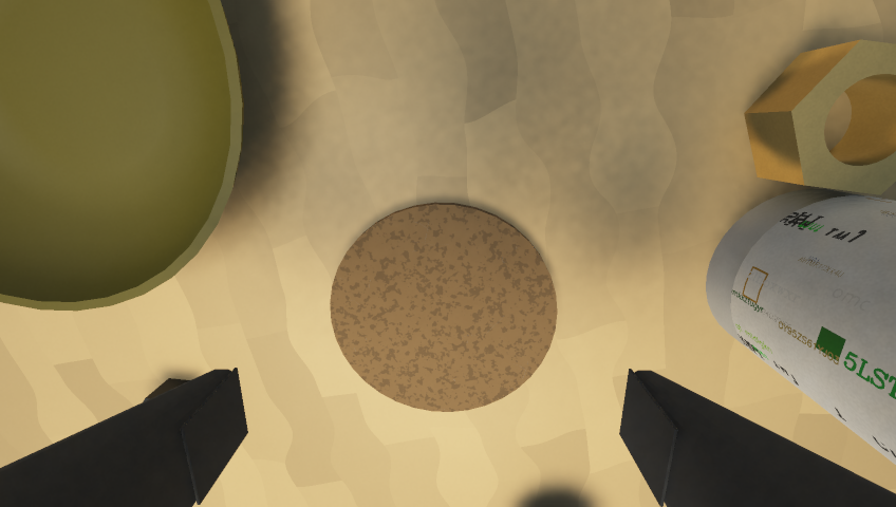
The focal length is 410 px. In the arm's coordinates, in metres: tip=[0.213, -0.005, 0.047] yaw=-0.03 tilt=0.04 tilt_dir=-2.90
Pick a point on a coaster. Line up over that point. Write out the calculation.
Coaster: pixel (443, 307)
Spot straight below the gripper: (445, 299)
Error right in the picture ≈ -0.001 m
Error up in the picture ≈ -0.003 m
Picture right, in the arm's axes = (cos(yaw), sin(yaw)) = (cos(-0.03), sin(-0.03)) = (1.000, -0.030)
Picture up, in the arm's axes = (-sin(yaw), cos(yaw)) = (0.030, 1.000)
Move = error right × picture right + error up × picture up = -0.001 × (1.000, -0.030) + (-0.003) × (0.030, 1.000) = (-0.001, -0.003) m
Target = tip + move = (0.213, -0.005) + (-0.001, -0.003) = (0.212, -0.008) m
Distance to move = √((-0.001)² + (-0.003)²) = 0.003 m
Lined up already (within 0.02 m)? 0.003 < 0.02, so yes
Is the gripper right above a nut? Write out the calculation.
Nut: pixel (805, 109)
Spot straight below the gripper: (445, 299)
Error right in the picture ≈ 0.100 m
Error up in the picture ≈ 0.066 m
Picture right, in the arm's axes = (cos(yaw), sin(yaw)) = (cos(-0.03), sin(-0.03)) = (1.000, -0.030)
Picture up, in the arm's axes = (-sin(yaw), cos(yaw)) = (0.030, 1.000)
Move = error right × picture right + error up × picture up = 0.100 × (1.000, -0.030) + 0.066 × (0.030, 1.000) = (0.102, 0.063) m
Target = tip + move = (0.213, -0.005) + (0.102, 0.063) = (0.315, 0.058) m
Distance to move = √(0.102² + 0.063²) = 0.120 m
Lined up (within 0.02 m)? 0.120 ≥ 0.02, so no
